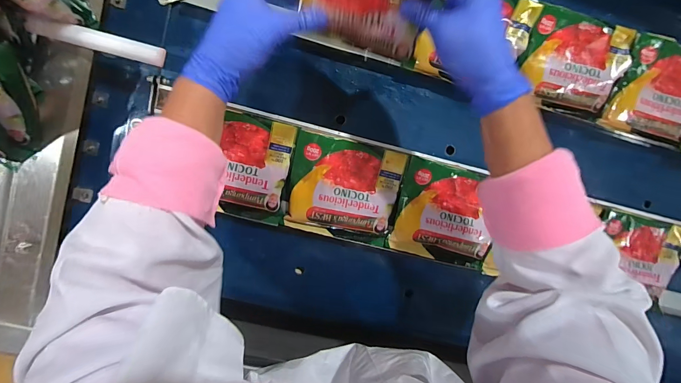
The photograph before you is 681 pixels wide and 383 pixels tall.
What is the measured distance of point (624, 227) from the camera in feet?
1.578

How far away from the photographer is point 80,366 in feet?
0.709

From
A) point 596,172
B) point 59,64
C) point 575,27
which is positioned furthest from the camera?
point 596,172

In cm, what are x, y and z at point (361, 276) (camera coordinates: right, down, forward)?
(3.0, 12.7, 50.4)

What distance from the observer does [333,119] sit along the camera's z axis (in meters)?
0.463

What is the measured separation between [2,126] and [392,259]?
490 millimetres

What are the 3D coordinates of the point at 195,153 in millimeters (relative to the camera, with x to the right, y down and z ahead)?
(-125, -33, 292)

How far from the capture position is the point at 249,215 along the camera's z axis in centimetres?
45.4

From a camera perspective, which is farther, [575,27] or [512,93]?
[575,27]

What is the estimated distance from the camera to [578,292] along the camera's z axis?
281 millimetres

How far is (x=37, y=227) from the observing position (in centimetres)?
41.5

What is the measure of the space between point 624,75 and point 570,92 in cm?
7.5

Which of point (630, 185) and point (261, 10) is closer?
point (261, 10)

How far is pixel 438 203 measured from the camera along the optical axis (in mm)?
463

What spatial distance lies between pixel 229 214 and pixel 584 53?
1.702 ft

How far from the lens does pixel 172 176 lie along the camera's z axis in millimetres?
276

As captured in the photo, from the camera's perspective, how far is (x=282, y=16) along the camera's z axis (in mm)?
308

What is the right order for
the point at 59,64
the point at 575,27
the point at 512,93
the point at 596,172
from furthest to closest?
the point at 596,172
the point at 575,27
the point at 59,64
the point at 512,93

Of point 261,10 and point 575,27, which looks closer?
point 261,10

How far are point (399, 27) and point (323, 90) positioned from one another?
14.8cm

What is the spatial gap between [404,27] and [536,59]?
0.733 ft

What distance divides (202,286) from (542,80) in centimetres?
47.8

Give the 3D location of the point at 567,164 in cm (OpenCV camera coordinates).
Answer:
(20.6, -2.5, 30.5)
